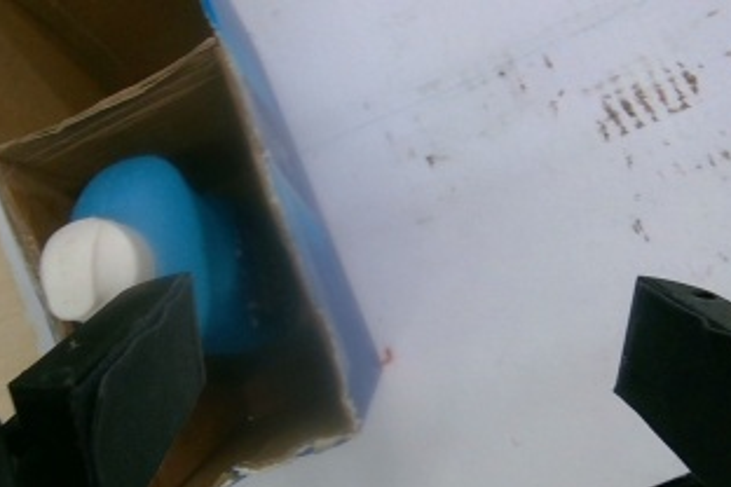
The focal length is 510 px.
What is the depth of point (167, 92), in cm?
19.9
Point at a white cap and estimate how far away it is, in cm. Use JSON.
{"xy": [151, 265], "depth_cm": 17.0}
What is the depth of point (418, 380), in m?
0.34
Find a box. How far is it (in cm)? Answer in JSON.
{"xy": [317, 291], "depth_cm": 18.5}
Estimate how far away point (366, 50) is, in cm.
34.7
